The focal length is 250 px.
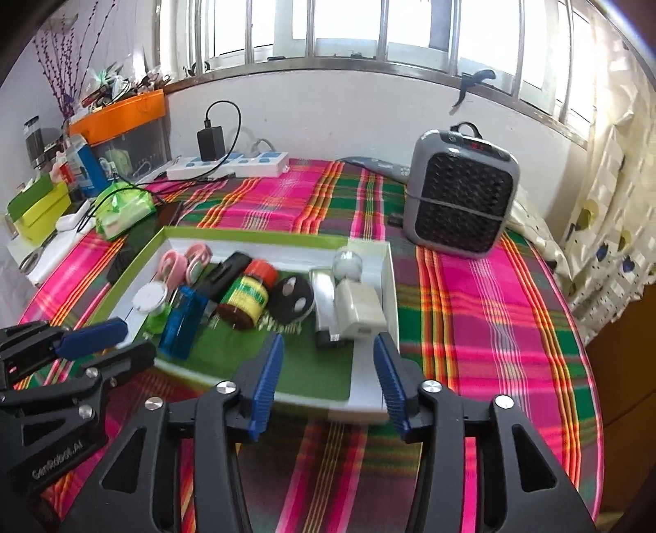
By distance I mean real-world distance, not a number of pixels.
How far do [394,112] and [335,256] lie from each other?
14.17 inches

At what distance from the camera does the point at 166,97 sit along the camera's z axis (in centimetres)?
43.2

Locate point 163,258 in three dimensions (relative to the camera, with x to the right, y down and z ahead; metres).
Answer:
(-0.155, -0.016, 0.204)

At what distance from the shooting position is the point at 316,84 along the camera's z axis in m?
0.391

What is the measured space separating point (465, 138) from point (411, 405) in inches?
9.23

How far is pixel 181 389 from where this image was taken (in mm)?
148

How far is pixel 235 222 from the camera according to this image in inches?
11.69

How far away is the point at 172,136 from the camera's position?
1.684 ft

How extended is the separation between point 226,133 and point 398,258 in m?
0.500

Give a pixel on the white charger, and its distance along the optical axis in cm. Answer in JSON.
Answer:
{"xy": [358, 311], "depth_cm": 17.3}

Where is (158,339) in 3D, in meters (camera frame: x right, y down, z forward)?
(-0.141, 0.054, 0.174)

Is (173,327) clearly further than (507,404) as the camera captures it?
Yes

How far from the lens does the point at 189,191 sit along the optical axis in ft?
1.261

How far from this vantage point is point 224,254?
0.810 feet

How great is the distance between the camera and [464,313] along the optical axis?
0.206m

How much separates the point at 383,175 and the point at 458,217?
0.232 meters

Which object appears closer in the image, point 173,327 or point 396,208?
point 173,327

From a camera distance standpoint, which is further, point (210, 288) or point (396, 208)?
point (396, 208)
